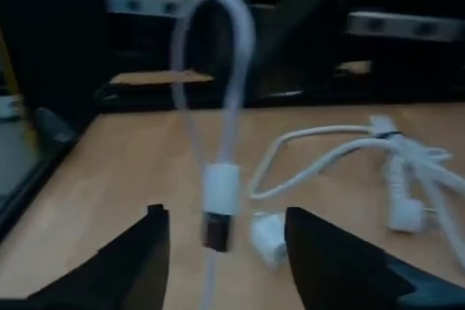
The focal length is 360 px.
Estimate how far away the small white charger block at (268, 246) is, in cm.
31.8
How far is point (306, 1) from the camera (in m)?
0.144
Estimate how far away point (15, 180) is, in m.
2.064
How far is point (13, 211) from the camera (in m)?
0.393
